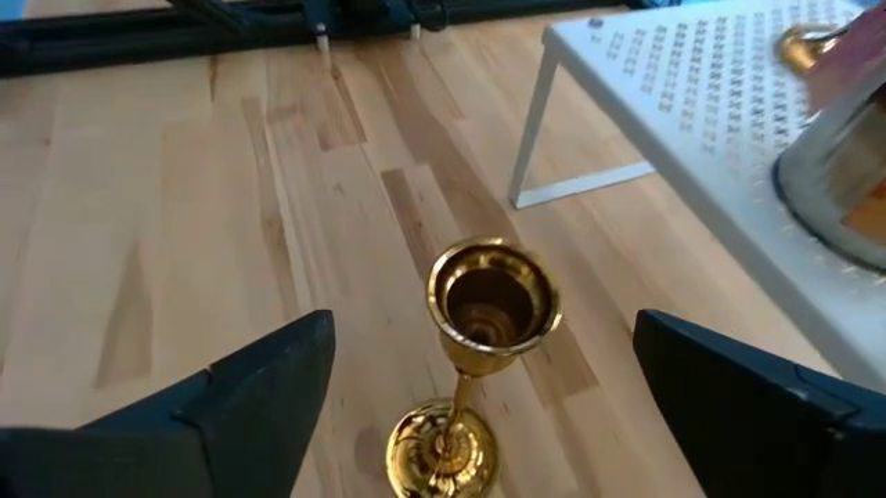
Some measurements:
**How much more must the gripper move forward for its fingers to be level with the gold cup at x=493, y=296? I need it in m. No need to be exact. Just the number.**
0.01

